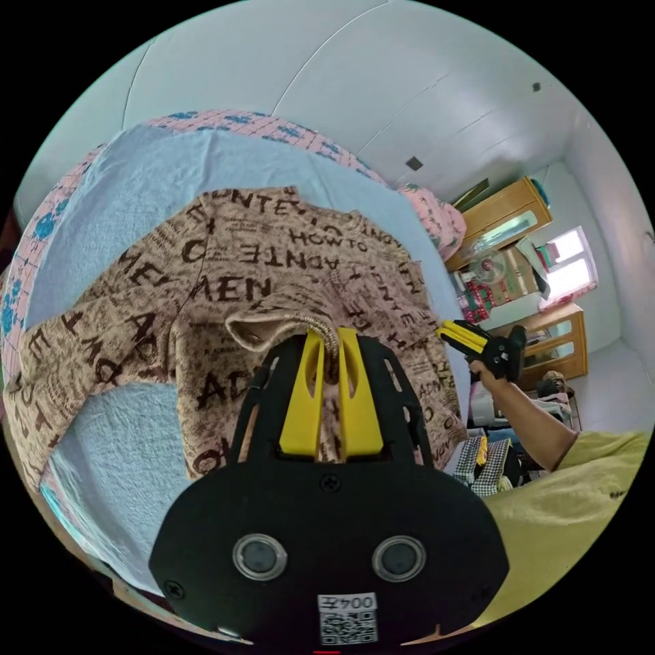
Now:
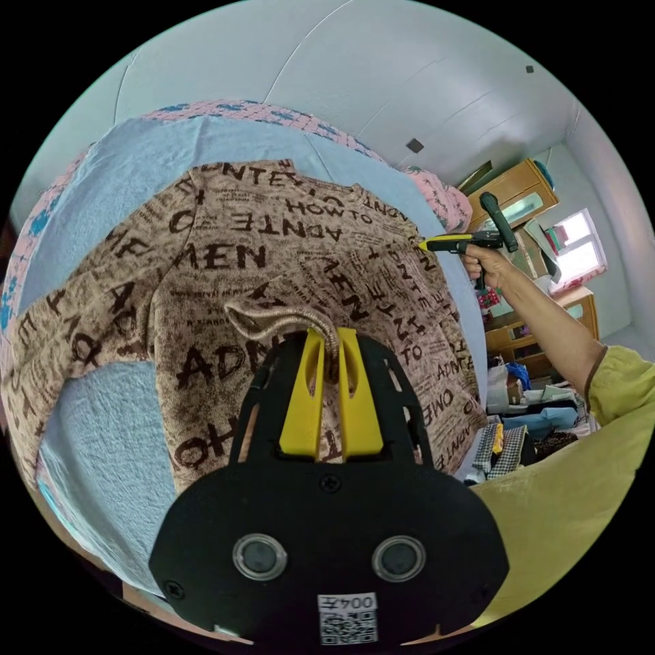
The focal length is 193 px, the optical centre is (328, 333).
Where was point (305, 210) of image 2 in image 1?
[306, 240]
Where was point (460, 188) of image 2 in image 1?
[456, 205]
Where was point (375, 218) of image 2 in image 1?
[370, 246]
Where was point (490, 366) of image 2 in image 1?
[475, 381]
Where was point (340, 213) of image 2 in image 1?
[338, 242]
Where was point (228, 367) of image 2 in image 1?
[239, 389]
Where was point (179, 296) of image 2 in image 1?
[196, 327]
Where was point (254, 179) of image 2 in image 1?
[261, 207]
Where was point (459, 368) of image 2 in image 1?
[441, 386]
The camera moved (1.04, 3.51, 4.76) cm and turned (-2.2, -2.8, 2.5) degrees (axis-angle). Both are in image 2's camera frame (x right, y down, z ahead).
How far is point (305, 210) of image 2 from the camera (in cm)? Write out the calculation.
In image 1: (306, 240)
Lens distortion: too large to triangulate
Depth by eye ≈ 36.7 cm
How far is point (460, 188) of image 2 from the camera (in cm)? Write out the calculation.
In image 1: (456, 205)
Lens distortion: too large to triangulate
Depth by eye ≈ 223.6 cm
